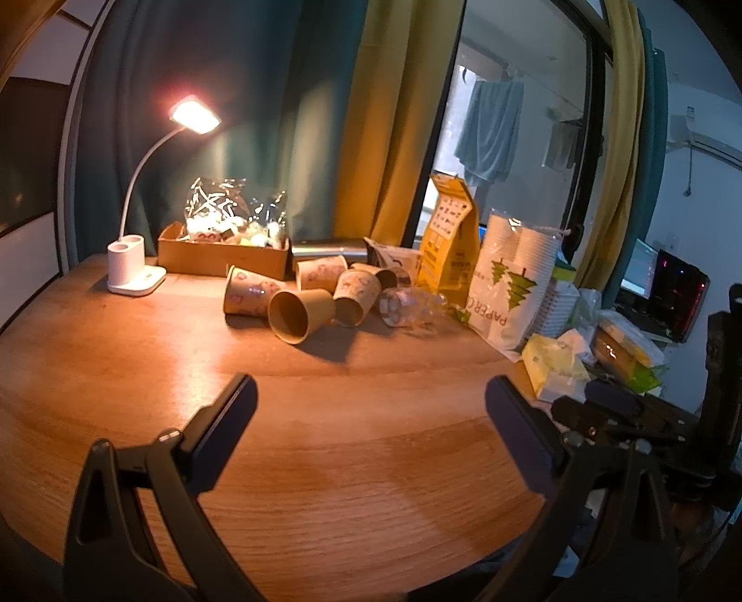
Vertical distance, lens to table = 22.0 cm.
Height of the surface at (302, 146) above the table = 25.9 cm.
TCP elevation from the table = 13.5 cm.
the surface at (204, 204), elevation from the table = 12.7 cm.
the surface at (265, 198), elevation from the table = 13.8 cm.
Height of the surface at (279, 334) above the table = 0.0 cm.
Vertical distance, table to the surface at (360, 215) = 13.5 cm.
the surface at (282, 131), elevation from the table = 29.1 cm.
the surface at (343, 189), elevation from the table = 18.4 cm.
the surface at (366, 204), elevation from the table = 16.2 cm.
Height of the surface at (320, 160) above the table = 23.5 cm.
